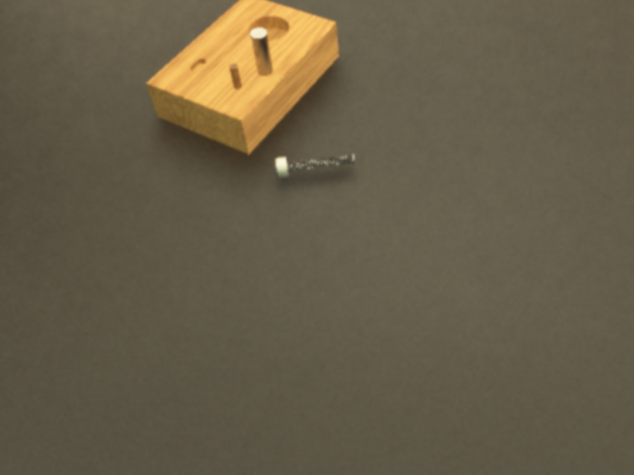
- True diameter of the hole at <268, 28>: 0.03 meters
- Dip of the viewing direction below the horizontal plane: 52 deg
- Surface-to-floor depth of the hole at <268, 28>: 0.01 meters
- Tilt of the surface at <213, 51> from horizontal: 0 deg
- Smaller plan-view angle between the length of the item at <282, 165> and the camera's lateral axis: 5 deg
